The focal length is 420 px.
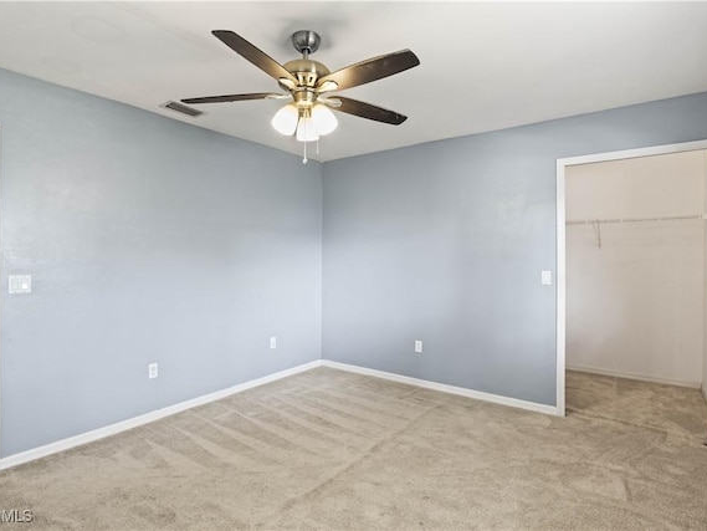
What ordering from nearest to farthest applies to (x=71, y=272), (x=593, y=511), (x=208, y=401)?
(x=593, y=511), (x=71, y=272), (x=208, y=401)

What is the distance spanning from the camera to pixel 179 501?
220 cm

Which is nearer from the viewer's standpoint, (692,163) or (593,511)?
(593,511)

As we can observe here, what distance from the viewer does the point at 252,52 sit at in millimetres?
1667

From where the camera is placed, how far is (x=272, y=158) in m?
4.38

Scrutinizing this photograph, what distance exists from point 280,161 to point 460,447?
3.24 meters

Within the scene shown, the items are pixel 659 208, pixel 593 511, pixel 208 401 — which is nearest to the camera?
pixel 593 511

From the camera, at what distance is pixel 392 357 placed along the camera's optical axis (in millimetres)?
4483

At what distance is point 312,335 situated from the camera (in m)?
4.91

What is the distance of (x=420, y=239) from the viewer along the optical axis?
4.29 meters

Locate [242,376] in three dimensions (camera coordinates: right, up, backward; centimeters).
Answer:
(-108, -108, -405)

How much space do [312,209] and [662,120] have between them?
3311mm

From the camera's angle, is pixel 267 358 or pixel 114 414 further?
pixel 267 358

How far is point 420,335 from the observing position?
14.1 ft

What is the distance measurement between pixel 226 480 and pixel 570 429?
2.50 m

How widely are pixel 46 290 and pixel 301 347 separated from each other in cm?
261

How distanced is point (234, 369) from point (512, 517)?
271 cm

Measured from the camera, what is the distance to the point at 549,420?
11.0 feet

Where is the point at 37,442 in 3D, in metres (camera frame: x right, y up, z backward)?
(-2.05, -1.15, -2.67)

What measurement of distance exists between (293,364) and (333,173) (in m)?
2.26

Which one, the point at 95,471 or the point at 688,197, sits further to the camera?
the point at 688,197

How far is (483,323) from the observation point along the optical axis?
12.8 feet

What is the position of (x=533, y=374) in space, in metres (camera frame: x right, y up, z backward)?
(1.55, -0.94, -3.62)
